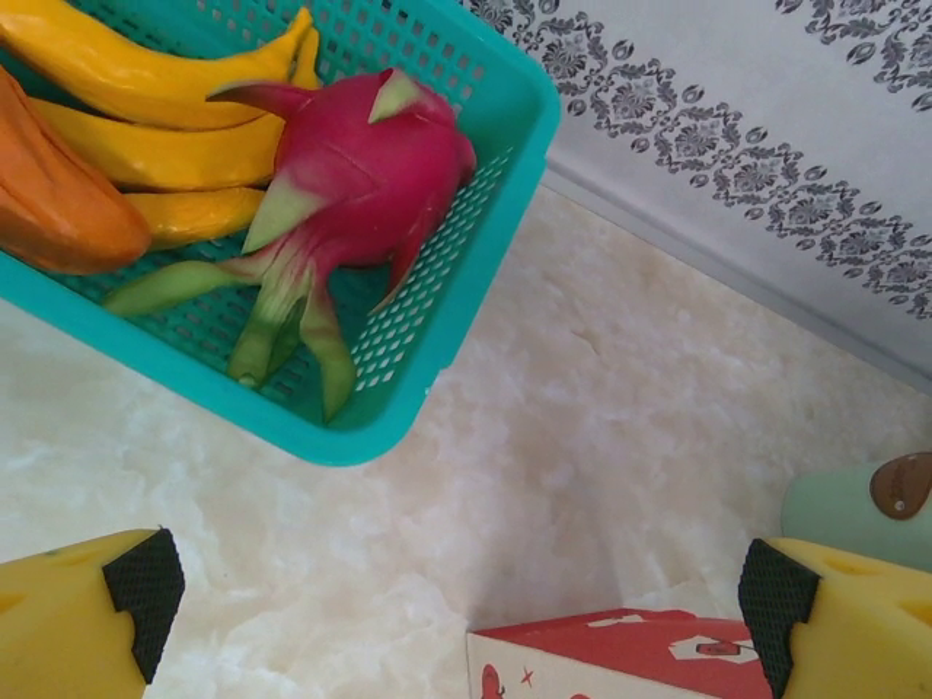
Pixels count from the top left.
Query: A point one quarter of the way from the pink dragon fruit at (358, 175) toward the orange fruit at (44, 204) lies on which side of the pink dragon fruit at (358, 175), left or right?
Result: left
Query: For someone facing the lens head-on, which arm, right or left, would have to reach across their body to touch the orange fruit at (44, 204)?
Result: left
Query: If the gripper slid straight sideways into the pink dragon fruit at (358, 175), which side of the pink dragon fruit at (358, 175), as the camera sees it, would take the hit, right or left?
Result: right
